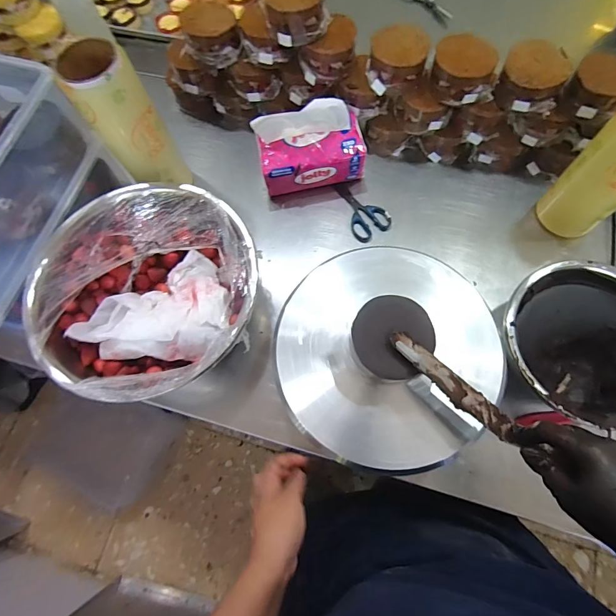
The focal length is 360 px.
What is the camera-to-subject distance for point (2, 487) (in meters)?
1.180

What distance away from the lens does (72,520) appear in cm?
114.1

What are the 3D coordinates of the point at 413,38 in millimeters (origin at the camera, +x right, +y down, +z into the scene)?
(169, -433, 565)

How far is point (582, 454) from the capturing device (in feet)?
0.982

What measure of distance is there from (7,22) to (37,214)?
1.598ft

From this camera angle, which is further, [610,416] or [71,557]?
[71,557]

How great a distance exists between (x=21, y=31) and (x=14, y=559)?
4.372ft

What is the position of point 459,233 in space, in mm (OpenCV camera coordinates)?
(279, -138, 655)

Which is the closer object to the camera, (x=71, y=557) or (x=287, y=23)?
(x=287, y=23)

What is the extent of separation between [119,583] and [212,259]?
1055mm

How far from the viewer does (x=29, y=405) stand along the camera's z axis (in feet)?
4.188

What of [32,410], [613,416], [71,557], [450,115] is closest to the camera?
[613,416]

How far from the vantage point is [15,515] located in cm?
112.7

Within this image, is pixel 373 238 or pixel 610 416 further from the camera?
pixel 373 238

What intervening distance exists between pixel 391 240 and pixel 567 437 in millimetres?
427

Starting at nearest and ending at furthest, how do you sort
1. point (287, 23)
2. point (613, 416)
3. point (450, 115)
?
point (613, 416) → point (287, 23) → point (450, 115)

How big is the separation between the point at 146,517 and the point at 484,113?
1378mm

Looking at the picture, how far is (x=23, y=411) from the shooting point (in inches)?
50.29

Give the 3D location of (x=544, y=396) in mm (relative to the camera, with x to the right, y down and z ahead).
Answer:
(312, 116, 469)

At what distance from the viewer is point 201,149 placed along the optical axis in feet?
2.503

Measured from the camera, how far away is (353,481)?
115.9 cm

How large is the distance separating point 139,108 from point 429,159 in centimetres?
51.4

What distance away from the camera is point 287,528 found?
0.360 m
